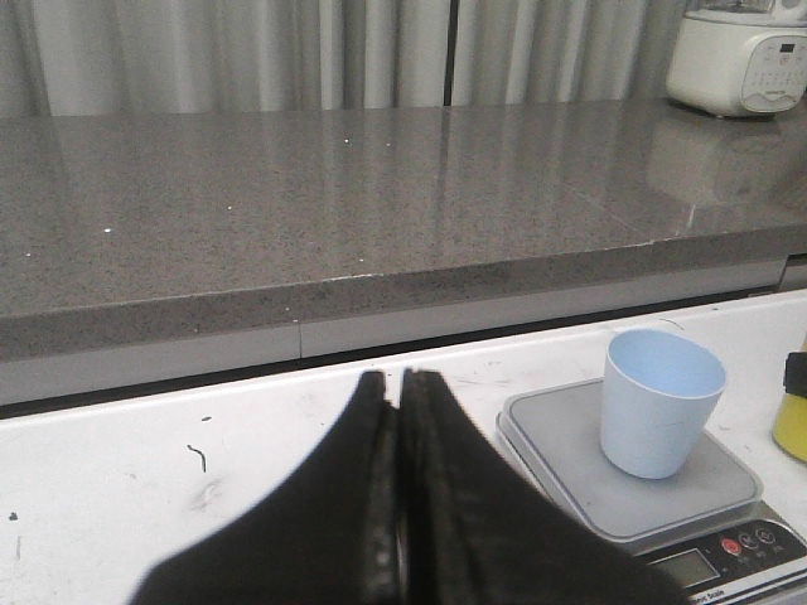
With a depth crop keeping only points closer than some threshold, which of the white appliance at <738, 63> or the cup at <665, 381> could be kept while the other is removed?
The cup.
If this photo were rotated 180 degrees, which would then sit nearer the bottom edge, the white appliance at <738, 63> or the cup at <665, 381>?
The white appliance.
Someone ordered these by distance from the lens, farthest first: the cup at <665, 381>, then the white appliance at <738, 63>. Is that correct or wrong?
Wrong.
